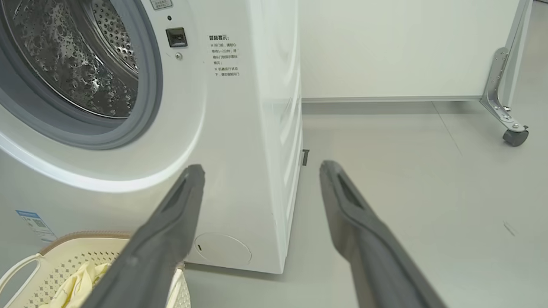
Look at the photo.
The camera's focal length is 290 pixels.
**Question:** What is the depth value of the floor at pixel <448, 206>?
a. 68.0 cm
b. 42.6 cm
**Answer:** a.

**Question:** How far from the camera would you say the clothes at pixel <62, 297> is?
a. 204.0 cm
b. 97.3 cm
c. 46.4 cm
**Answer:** c.

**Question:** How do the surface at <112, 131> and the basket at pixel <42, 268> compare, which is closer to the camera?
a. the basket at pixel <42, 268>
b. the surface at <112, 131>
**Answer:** b.

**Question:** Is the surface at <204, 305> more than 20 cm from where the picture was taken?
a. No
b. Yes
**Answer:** b.

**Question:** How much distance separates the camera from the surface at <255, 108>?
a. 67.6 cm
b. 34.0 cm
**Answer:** b.

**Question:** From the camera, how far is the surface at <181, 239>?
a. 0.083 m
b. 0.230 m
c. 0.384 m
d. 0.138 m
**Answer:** a.

